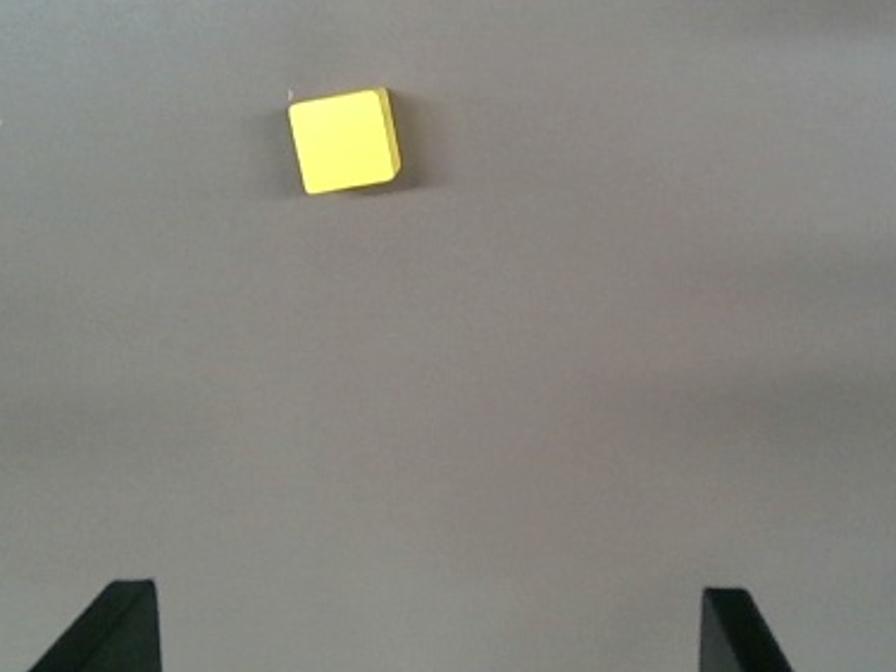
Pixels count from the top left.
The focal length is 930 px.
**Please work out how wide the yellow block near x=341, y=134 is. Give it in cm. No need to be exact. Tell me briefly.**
The breadth of the yellow block near x=341, y=134 is about 5 centimeters.

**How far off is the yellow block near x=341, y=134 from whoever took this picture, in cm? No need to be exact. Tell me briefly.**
The yellow block near x=341, y=134 lies at roughly 49 centimeters from the camera.

